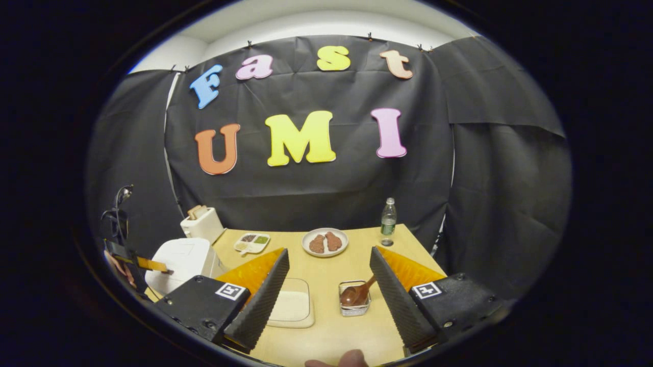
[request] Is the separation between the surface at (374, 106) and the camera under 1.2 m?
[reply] yes
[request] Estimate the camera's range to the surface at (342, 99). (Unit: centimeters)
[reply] around 75.5 cm
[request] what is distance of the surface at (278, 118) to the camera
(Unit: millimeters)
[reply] around 759 mm
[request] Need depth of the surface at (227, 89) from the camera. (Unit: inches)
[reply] around 26.0 in
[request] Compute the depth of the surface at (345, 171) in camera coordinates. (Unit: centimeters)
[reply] around 82.4 cm
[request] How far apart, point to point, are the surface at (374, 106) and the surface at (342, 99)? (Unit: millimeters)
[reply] around 180 mm
